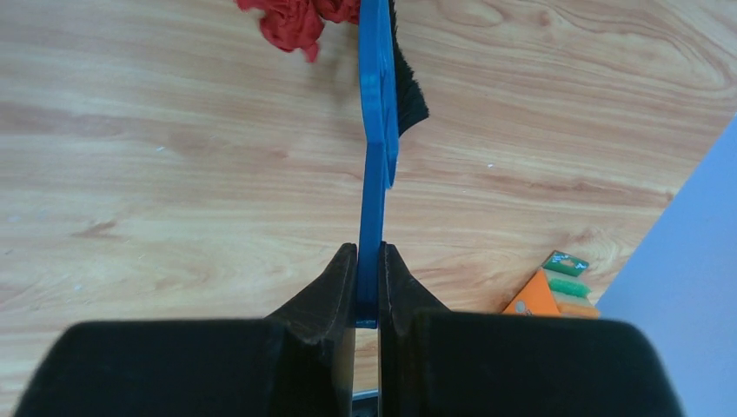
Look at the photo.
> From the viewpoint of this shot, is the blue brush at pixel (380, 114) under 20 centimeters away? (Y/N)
Y
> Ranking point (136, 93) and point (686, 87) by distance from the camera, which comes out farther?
point (686, 87)
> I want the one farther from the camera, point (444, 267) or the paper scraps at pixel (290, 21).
point (444, 267)
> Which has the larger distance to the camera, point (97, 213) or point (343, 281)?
point (97, 213)
